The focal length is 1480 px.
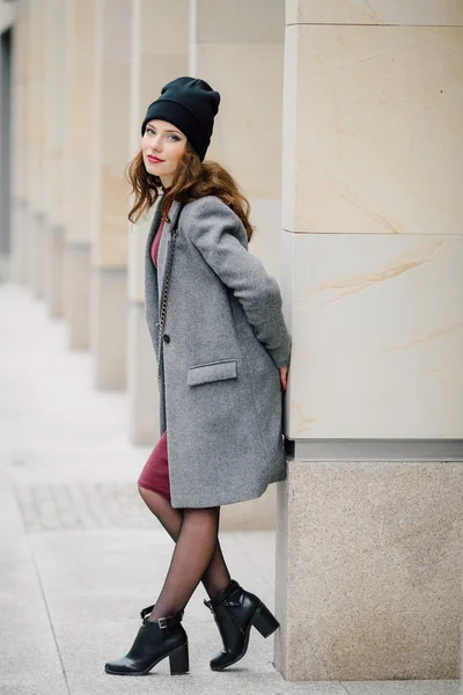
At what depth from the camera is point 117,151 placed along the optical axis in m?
12.2

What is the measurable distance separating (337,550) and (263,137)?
9.96 ft

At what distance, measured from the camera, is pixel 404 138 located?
4957 millimetres

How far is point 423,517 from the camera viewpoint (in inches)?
199

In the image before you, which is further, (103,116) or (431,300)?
(103,116)

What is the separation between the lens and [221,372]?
491cm

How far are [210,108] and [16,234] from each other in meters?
20.4

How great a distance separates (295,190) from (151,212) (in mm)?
4817

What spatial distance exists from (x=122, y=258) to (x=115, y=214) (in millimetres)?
469

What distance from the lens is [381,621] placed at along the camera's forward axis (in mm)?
5098

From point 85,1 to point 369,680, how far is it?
1116 centimetres

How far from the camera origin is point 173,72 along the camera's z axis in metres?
9.91

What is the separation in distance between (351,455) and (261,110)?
9.57ft

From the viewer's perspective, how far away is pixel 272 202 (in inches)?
294

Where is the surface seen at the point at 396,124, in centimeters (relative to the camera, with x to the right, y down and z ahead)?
(55, -75, 495)

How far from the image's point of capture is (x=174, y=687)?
16.6 ft

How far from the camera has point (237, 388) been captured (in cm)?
495

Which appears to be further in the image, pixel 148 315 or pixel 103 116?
pixel 103 116

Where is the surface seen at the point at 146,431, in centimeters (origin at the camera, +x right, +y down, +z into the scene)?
(-59, 58, 1019)

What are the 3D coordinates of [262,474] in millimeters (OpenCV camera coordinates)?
(103, 424, 4949)
